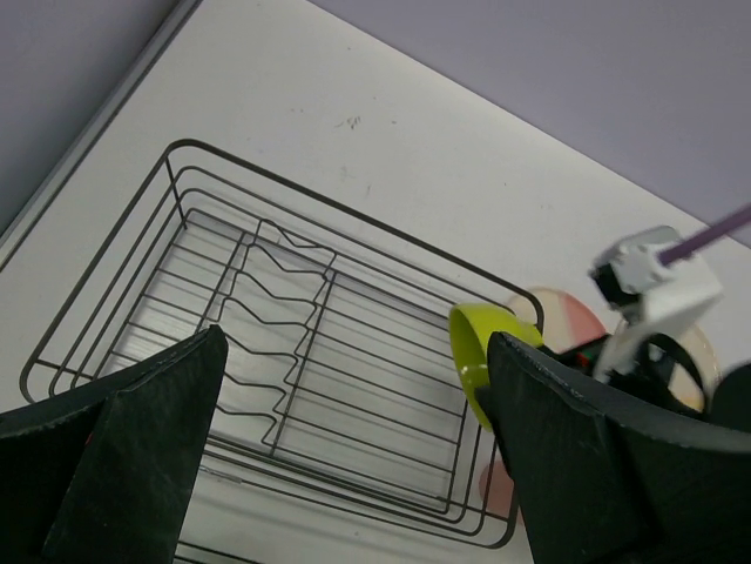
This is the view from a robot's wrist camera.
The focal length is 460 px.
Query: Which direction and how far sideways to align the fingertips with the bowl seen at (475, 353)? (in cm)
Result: Right: 8.5 cm.
